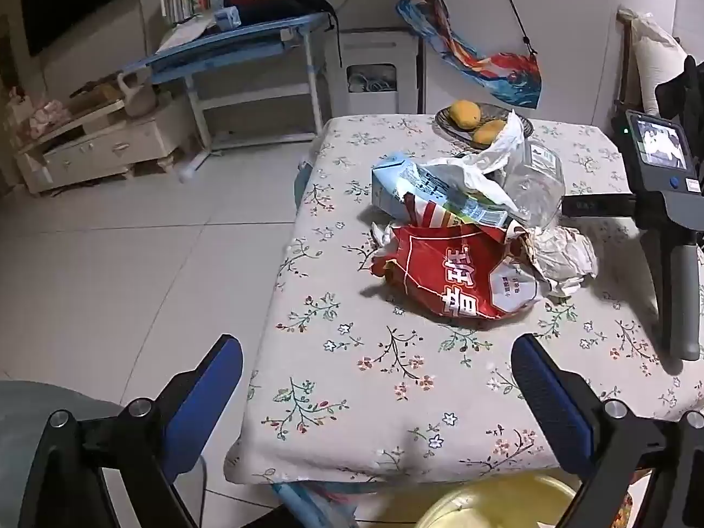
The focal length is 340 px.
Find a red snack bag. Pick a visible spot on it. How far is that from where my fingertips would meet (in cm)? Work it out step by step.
Where the fingertips would meet: at (374, 331), depth: about 13.1 cm
Red snack bag: at (457, 271), depth: about 25.4 cm
Forward = object depth - fingertip depth = 25.4 - 13.1 = 12.3 cm
Right of the fingertips: about 6.3 cm
Down from the fingertips: about -1.3 cm
Distance = sqrt(forward^2 + right^2 + down^2) = sqrt(12.3^2 + 6.3^2 + (-1.3)^2) = 13.9 cm
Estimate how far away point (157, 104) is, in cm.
121.9
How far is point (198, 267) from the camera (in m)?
0.906
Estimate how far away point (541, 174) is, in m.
0.273
